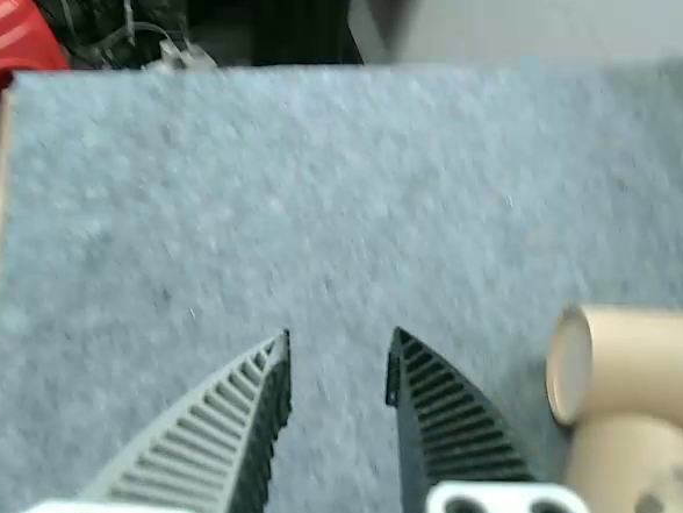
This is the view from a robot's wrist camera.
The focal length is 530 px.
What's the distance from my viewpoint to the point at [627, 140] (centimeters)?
37.4cm
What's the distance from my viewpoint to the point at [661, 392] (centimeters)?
21.3cm
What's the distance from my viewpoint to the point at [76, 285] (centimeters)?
26.3cm
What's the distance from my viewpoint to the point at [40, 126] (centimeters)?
29.3cm
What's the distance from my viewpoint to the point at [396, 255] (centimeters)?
30.0cm
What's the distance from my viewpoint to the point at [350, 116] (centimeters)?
33.5cm
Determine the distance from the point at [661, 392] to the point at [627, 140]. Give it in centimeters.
22.3cm
